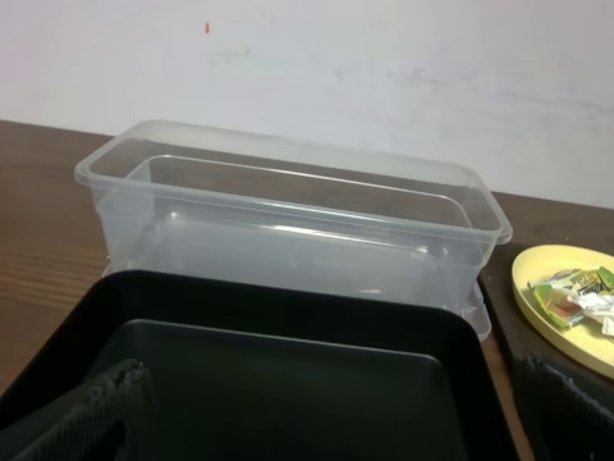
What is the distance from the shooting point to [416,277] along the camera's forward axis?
12.41 inches

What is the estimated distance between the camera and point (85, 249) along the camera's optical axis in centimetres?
40.0

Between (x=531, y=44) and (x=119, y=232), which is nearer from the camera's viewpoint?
(x=119, y=232)

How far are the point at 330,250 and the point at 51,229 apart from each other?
11.47 inches

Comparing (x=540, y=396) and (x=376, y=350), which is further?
(x=376, y=350)

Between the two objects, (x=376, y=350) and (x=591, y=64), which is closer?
(x=376, y=350)

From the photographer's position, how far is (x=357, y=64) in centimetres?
54.4

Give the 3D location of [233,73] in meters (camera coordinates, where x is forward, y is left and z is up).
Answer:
(0.568, 0.099, 0.212)

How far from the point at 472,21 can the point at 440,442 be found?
18.86 inches

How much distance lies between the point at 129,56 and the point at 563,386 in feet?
2.08

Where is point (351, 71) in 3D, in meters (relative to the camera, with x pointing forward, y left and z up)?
(0.548, -0.059, 0.211)

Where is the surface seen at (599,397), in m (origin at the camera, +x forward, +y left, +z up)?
(0.065, -0.048, -0.027)

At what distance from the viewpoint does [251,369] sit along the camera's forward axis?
0.970 ft

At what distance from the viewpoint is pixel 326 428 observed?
26.1cm

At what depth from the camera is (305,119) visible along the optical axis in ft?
1.93

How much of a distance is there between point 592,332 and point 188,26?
0.57 meters

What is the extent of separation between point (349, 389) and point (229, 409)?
0.08 m

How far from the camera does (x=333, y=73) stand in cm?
55.3

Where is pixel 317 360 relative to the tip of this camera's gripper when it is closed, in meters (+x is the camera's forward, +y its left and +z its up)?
(0.213, -0.004, -0.062)

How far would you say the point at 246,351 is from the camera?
30.9 cm

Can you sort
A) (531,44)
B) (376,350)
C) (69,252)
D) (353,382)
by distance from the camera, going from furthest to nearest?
1. (531,44)
2. (69,252)
3. (376,350)
4. (353,382)

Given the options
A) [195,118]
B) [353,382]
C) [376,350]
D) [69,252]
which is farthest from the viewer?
[195,118]

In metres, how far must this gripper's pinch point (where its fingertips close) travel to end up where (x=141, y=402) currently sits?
0.04

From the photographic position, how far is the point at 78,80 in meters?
0.60

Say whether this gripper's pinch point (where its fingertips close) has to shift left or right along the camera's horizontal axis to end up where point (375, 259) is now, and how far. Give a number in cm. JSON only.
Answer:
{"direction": "right", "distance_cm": 4.7}

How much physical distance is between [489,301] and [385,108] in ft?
1.01

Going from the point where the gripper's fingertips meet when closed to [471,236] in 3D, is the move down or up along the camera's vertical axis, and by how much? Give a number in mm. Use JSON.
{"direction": "up", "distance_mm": 30}
